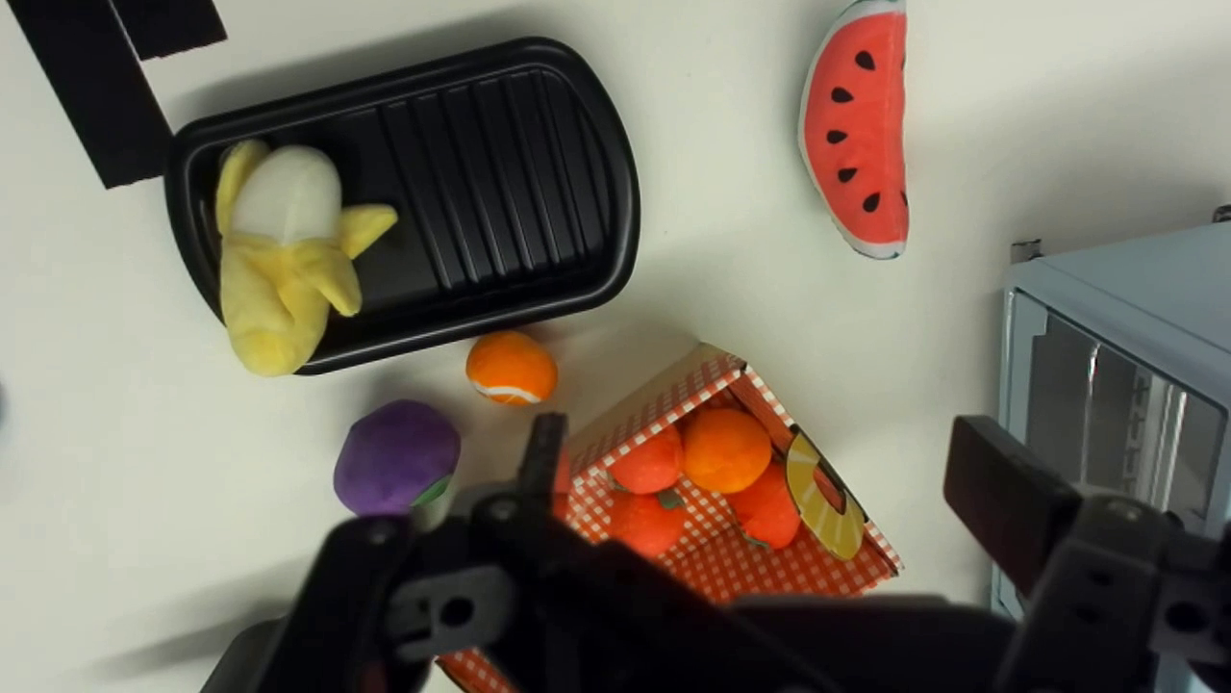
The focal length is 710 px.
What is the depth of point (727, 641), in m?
0.079
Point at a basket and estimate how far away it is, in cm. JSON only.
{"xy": [665, 412], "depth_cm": 38.5}
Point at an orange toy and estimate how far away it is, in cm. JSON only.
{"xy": [727, 450], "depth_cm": 44.5}
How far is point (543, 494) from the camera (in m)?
0.125
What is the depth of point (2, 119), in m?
0.389
